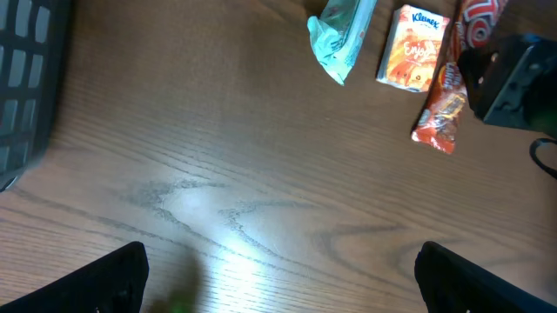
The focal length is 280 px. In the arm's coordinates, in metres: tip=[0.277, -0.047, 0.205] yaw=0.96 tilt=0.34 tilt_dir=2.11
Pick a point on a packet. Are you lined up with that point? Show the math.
Packet: pixel (339, 29)
Where the gripper would land: (251, 159)
Gap right in the image ~ 0.082 m
Gap up in the image ~ 0.129 m
Image right, in the arm's axes = (cos(yaw), sin(yaw)) = (cos(0.96), sin(0.96)) = (0.574, 0.819)
Image up, in the arm's axes = (-sin(yaw), cos(yaw)) = (-0.819, 0.574)
Move = gap right * image right + gap up * image up = 0.082 * (0.574, 0.819) + 0.129 * (-0.819, 0.574) = (-0.059, 0.141) m
Target = tip + move = (0.277, -0.047) + (-0.059, 0.141) = (0.218, 0.094) m
Length of the move = sqrt((-0.059)**2 + 0.141**2) = 0.153 m
Lined up (within 0.02 m)? 0.153 >= 0.02, so no
